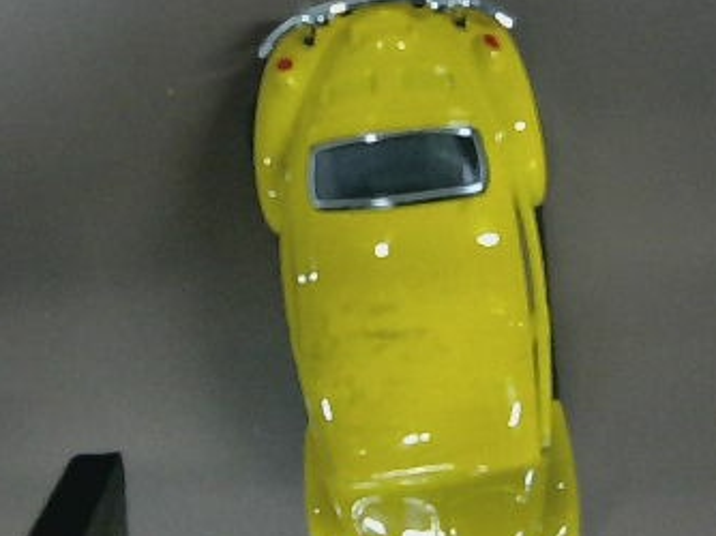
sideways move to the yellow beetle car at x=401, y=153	0.003 m left.
